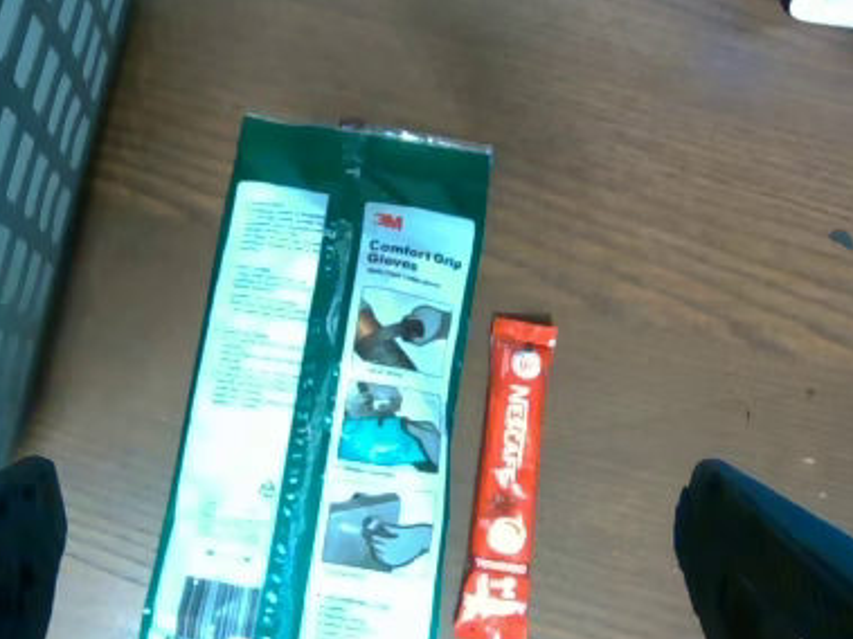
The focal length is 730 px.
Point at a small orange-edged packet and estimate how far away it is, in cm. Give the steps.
Pixel: (491, 599)
Opposite edges: (478, 477), (536, 483)
Size in pixels = √((536 - 478)² + (483 - 477)²) = 58 px
Real size ≈ 2.9 cm
Distance = focal length · real size / size in pixels = 730 · 2.9 / 58 = 36.5 cm
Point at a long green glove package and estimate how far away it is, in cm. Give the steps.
Pixel: (302, 536)
Opposite edges: (194, 378), (453, 407)
Size in pixels = √((453 - 194)² + (407 - 378)²) = 261 px
Real size ≈ 13.0 cm
Distance = focal length · real size / size in pixels = 730 · 13.0 / 261 = 36.4 cm
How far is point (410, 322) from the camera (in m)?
0.373
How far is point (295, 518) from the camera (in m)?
0.344
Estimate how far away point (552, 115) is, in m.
0.419
